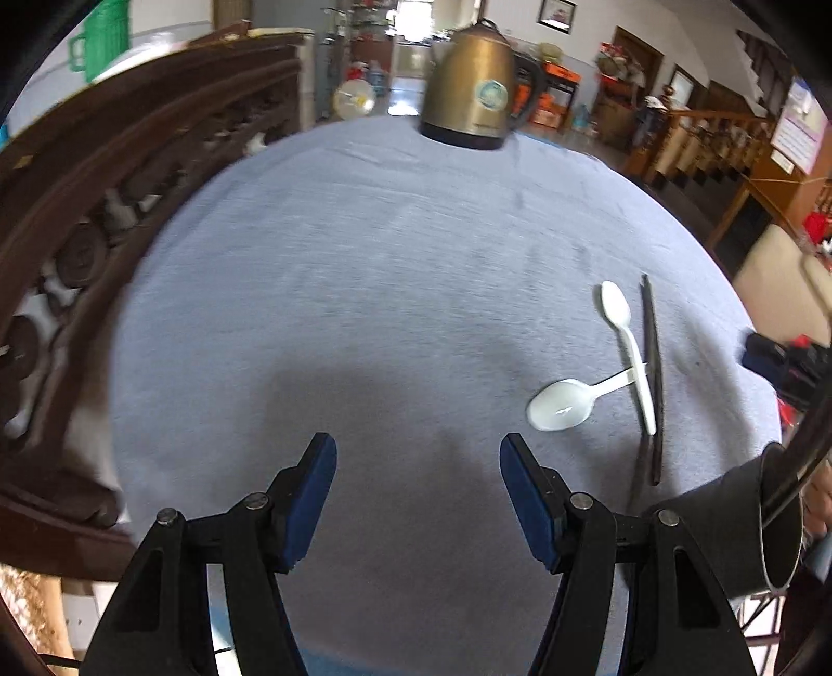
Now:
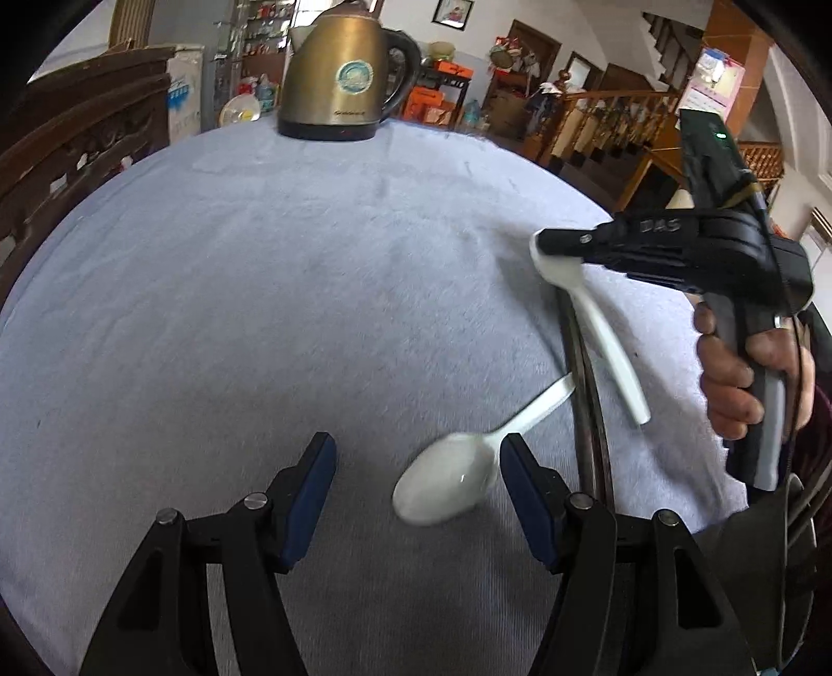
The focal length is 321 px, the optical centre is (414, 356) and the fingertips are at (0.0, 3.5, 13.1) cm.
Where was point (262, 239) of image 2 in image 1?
[432, 229]
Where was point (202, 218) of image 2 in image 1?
[375, 202]
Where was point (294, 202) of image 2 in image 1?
[452, 201]
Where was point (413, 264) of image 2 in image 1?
[545, 267]
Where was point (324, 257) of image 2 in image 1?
[483, 251]
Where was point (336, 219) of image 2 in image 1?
[487, 221]
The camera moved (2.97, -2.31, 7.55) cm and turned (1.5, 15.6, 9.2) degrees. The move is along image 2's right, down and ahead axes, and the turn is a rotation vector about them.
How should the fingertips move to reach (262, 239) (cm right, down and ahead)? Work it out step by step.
Match in image 1: (432, 229)
Lens distortion: too large to triangulate
Estimated depth ~ 19.1 cm
Right of the camera ~ -10.4 cm
Down from the camera ~ -8.0 cm
Offset = (right, down, depth) - fingertips = (-10.4, -8.0, 19.1) - (0.0, 3.5, 13.1) = (-10.4, -11.5, 6.0) cm
Would the fingertips close on that exact spot? no
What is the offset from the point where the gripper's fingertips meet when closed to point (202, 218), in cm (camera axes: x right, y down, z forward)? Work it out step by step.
Match in image 1: (375, 202)
Lens distortion: too large to triangulate
Estimated depth ~ 19.4 cm
Right of the camera ~ -16.7 cm
Down from the camera ~ -10.9 cm
Offset = (right, down, depth) - fingertips = (-16.7, -10.9, 19.4) - (0.0, 3.5, 13.1) = (-16.7, -14.4, 6.3) cm
Would the fingertips close on that exact spot? no
